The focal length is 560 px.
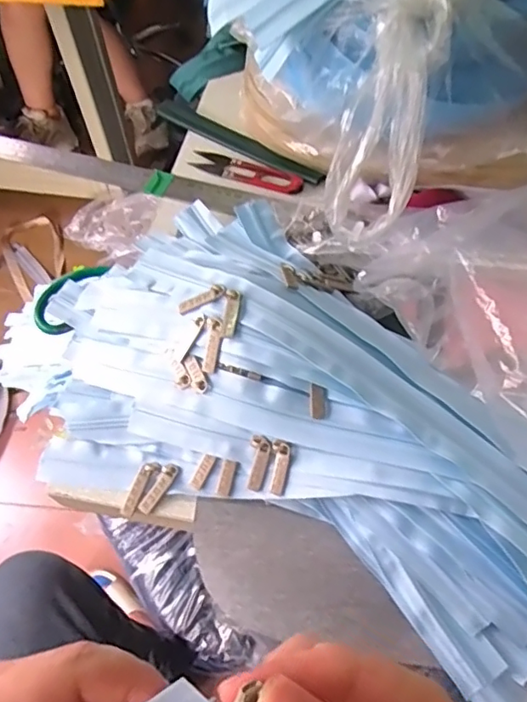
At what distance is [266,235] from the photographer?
1.570 feet

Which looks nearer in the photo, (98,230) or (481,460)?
(481,460)

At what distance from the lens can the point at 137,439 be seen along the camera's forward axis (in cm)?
40.6

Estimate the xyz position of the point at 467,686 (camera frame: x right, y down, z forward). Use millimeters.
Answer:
(118, 194, 322)

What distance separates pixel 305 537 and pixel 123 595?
0.736m

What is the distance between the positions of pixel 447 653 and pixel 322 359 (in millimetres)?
192

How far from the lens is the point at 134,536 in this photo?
1.016m

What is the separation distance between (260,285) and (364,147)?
118 millimetres

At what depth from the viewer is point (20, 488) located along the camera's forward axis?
1166mm

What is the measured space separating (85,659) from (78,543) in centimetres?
97.9

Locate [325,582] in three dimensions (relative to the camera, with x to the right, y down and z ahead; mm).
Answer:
(41, 156, 374)

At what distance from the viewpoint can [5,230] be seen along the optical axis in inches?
56.69

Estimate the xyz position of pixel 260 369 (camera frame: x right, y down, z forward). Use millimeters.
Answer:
(-2, 12, 380)

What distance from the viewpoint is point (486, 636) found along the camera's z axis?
33.4 cm

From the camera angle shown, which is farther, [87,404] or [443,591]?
[87,404]

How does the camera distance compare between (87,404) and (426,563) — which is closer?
(426,563)

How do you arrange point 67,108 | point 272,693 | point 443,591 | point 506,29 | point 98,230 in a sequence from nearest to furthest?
point 272,693, point 443,591, point 506,29, point 98,230, point 67,108

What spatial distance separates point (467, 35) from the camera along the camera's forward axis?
0.370 metres

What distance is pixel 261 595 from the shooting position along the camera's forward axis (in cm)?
38.2

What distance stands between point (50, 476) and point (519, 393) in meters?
0.321

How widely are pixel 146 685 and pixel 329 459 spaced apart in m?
0.186

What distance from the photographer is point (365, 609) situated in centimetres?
36.7

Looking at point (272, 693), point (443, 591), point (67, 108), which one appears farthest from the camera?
point (67, 108)
